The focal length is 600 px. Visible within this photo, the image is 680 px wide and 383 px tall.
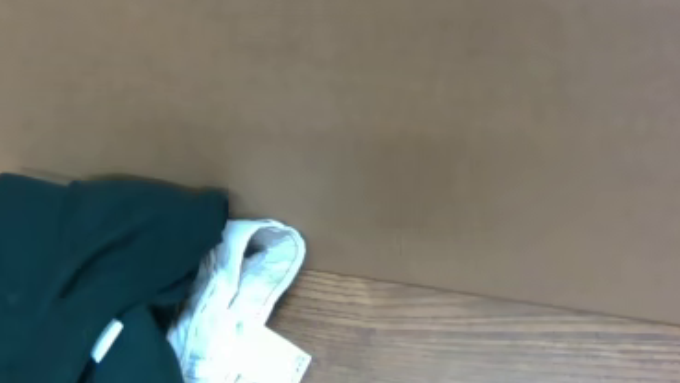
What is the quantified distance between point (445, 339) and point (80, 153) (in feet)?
1.04

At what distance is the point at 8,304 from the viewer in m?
0.37

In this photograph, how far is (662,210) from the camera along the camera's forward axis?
35.2 cm

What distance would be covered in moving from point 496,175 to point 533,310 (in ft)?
0.64

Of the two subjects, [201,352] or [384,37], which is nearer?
[384,37]

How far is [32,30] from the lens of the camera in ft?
1.00

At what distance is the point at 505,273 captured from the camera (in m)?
0.46

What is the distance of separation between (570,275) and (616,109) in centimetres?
18.1

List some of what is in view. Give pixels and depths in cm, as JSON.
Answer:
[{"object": "black shirt", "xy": [37, 341], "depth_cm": 33.8}, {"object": "white tag", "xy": [282, 367], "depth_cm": 40.8}]

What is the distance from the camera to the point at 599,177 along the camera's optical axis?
0.34 metres

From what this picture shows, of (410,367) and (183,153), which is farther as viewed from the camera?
(410,367)

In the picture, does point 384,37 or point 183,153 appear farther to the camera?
point 183,153

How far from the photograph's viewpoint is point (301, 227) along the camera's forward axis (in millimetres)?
455

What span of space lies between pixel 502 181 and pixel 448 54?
104 mm

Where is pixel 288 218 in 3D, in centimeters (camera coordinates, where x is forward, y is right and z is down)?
(44.3, -3.9, 2.0)

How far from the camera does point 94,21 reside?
0.29 meters

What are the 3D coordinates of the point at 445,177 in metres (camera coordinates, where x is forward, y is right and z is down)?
(0.360, 0.059, -0.007)

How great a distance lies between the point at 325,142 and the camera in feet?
1.15
